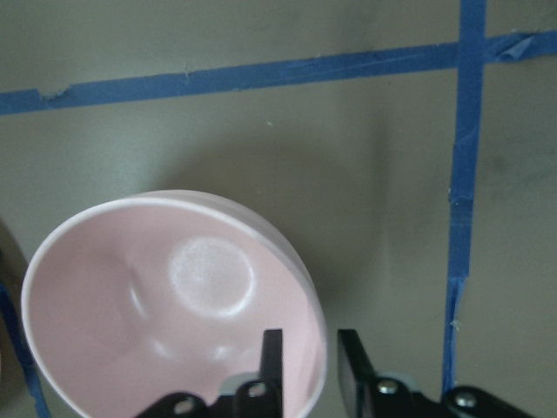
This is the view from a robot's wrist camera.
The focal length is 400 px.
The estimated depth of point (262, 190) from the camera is 18.9 cm.
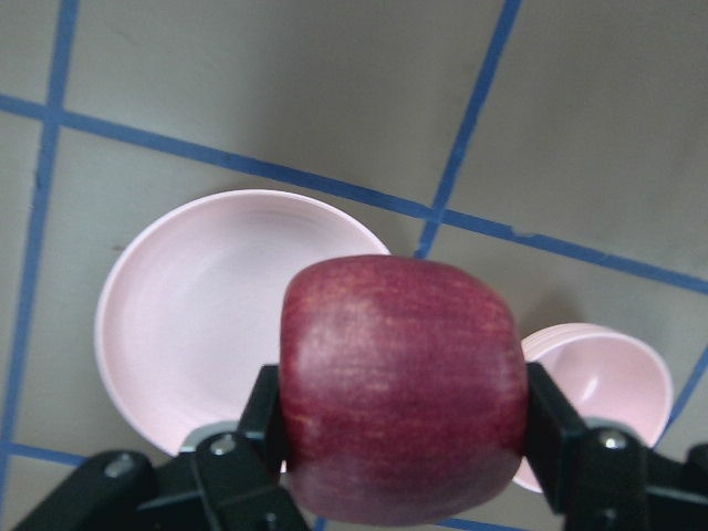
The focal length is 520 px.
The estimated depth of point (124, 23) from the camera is 29.2 cm.
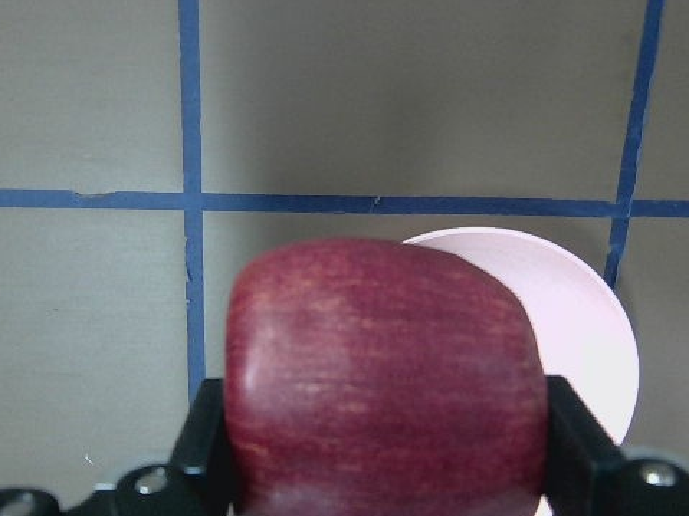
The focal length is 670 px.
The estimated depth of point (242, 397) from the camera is 13.0 cm.
